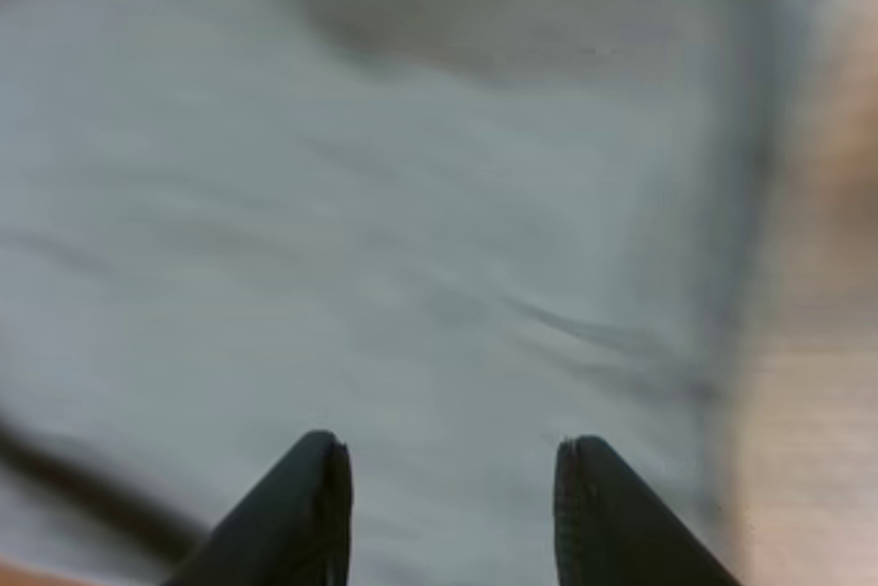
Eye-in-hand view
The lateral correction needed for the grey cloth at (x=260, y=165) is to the left.
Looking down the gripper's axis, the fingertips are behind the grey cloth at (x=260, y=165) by 18.6 centimeters.
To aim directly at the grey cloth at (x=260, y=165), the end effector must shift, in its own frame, down.
